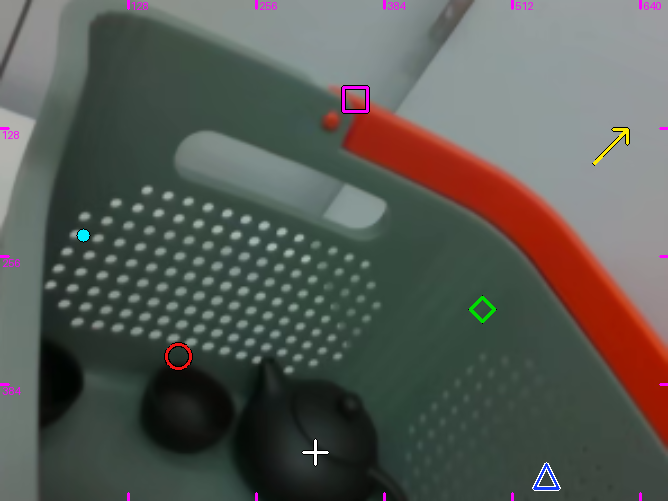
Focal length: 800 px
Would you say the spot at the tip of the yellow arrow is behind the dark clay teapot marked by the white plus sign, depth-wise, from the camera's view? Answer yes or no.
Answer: yes
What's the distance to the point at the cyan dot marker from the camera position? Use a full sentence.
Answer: The point at the cyan dot marker appears at a camera distance of 363 mm.
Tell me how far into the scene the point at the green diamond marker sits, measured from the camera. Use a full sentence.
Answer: The camera sees the point at the green diamond marker at a depth of 410 mm.
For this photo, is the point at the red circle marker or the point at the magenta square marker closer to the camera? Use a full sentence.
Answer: In this photo, of the point at the red circle marker and the point at the magenta square marker, the one closer to the camera is the point at the magenta square marker.
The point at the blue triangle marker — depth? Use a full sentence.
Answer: The point at the blue triangle marker appears at a camera distance of 365 mm.
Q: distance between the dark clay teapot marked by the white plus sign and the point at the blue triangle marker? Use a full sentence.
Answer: From the dark clay teapot marked by the white plus sign to the point at the blue triangle marker it is 111 mm.
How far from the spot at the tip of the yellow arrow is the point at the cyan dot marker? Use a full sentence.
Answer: The spot at the tip of the yellow arrow lies at a distance from the point at the cyan dot marker of about 306 mm.
